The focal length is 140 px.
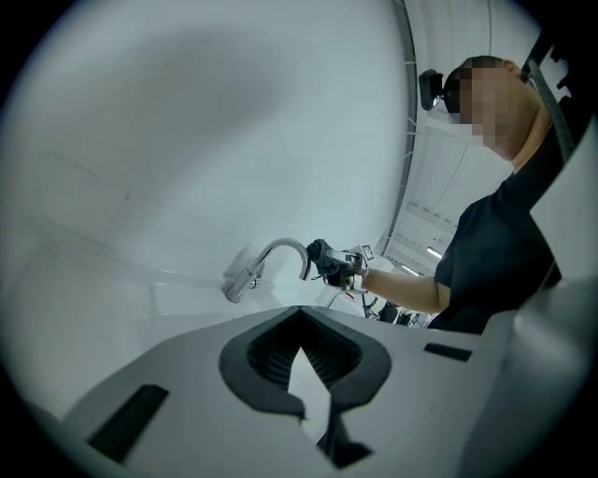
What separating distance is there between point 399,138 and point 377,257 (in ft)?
3.95

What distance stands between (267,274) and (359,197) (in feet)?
2.50

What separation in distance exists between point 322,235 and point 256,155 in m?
0.54

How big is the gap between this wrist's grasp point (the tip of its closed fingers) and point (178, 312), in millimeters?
318

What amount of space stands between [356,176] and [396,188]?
1.71m

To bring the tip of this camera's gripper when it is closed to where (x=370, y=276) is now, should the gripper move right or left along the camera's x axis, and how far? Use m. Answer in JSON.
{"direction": "right", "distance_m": 0.217}

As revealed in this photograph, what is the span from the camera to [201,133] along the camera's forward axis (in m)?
0.21

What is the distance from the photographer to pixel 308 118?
14.12 inches

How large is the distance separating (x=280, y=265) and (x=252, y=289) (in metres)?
0.15

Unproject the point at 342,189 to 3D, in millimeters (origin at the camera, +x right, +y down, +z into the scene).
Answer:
(219, -243, 694)

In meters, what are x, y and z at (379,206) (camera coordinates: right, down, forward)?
(0.942, -0.357, 1.524)

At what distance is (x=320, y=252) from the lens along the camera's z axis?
35.3cm

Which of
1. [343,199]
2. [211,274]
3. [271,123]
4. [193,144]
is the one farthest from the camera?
[343,199]

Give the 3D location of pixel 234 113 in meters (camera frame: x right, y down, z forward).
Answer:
(-0.138, -0.264, 0.230)

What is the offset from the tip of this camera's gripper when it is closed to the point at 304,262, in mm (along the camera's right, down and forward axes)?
(4, 16, 266)

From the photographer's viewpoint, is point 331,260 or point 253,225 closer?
point 331,260

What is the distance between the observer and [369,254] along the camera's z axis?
424mm

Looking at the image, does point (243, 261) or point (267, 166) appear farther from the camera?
point (243, 261)

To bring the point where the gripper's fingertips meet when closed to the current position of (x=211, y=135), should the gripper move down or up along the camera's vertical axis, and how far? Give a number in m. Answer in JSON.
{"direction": "up", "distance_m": 0.260}

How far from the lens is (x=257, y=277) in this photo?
493 mm

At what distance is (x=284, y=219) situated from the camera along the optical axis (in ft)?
1.62

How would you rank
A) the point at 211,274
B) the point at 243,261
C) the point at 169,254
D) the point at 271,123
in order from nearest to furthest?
the point at 169,254
the point at 271,123
the point at 211,274
the point at 243,261

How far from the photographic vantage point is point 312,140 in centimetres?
41.1

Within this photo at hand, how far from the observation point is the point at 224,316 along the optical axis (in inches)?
12.66

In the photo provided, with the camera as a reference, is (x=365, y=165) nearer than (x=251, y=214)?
No

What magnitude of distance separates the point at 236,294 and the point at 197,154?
1.230 feet

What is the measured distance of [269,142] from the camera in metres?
0.32
